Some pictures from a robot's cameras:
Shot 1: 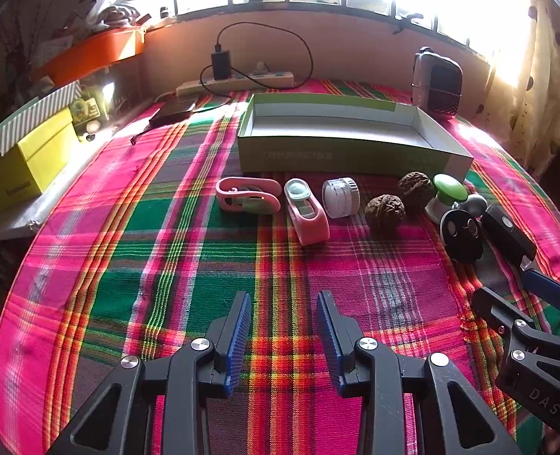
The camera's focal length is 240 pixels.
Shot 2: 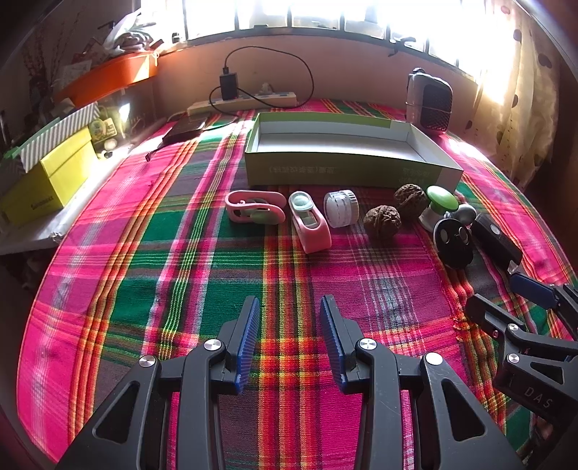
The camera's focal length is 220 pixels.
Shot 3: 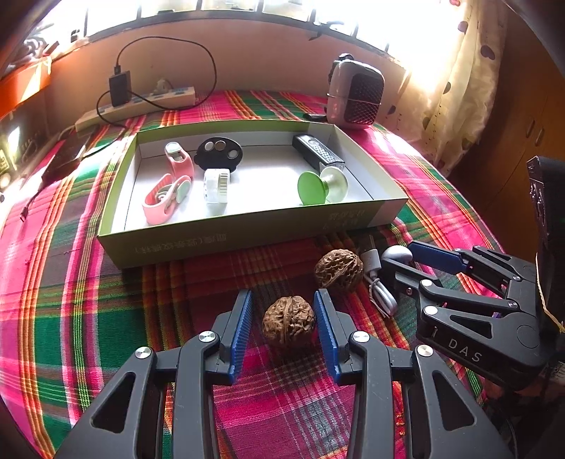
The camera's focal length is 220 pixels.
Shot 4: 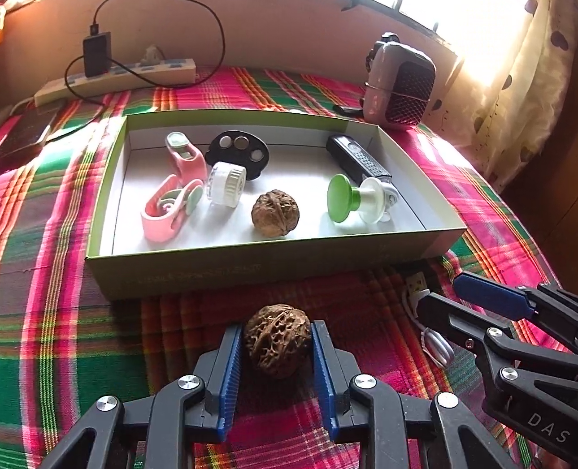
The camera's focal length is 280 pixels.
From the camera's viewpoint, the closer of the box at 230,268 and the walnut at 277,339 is the walnut.
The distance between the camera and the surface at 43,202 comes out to 14.7 cm.
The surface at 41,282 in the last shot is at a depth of 11.1 cm.
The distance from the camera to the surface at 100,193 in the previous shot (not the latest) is 15.9 cm.
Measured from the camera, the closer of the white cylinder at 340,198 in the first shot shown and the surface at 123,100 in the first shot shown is the white cylinder at 340,198 in the first shot shown.
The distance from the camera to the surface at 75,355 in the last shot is 9.4 cm.
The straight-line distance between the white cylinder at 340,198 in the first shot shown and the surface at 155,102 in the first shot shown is 53.4 cm.
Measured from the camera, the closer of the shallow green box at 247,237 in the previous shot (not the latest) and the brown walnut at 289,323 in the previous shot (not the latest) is the brown walnut.
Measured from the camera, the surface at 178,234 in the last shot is 15.5 cm away.
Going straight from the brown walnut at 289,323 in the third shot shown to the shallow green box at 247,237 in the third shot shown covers 6.1 cm.
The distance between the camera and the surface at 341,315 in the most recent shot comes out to 14.7 cm.
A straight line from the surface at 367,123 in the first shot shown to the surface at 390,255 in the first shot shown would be 22.8 cm long.
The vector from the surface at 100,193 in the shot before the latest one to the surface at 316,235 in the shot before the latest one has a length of 21.5 cm.
